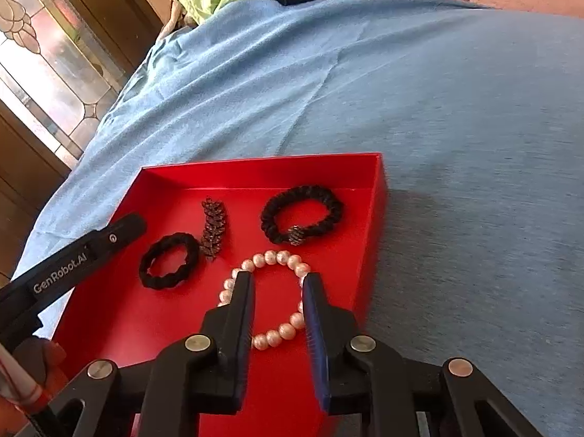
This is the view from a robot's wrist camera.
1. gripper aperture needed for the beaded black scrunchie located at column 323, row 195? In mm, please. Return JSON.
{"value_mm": 58}
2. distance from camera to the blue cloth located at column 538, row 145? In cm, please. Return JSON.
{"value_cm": 18.0}
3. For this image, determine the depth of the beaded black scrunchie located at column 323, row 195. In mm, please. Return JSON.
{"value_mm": 232}
